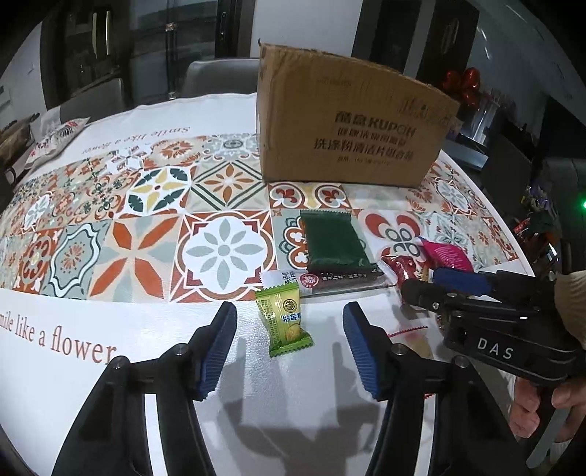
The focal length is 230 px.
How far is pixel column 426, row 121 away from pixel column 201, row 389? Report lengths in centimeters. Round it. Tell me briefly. Somewhere around 31 centimeters.
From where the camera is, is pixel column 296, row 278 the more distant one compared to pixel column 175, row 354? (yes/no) yes
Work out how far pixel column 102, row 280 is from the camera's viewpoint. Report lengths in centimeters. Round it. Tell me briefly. 15 centimeters.
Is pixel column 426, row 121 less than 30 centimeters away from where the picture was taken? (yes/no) yes
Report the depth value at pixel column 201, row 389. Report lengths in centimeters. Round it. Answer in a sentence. Pixel column 201, row 389 sits about 6 centimeters away.
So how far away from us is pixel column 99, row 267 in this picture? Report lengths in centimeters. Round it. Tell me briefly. About 16 centimeters from the camera.
